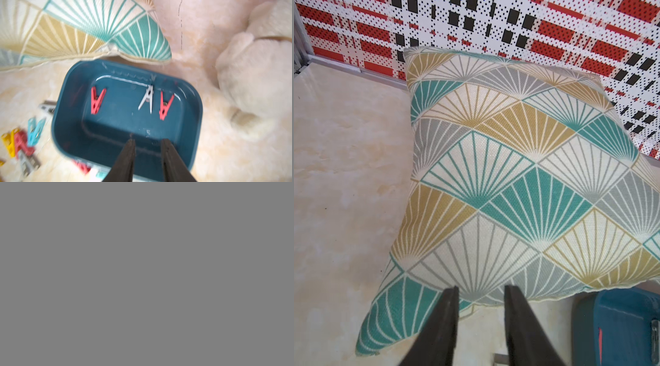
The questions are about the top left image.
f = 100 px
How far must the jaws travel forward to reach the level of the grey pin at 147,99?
0.135 metres
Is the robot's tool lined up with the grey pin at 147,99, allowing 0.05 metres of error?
Yes
